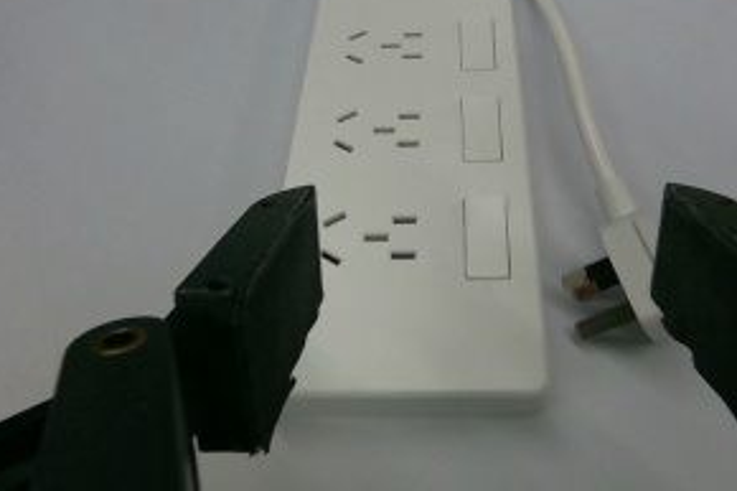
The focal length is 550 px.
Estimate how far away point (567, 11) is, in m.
0.272
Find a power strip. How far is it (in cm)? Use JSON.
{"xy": [410, 153], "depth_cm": 19.7}
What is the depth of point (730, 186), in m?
0.215
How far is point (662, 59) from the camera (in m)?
0.252
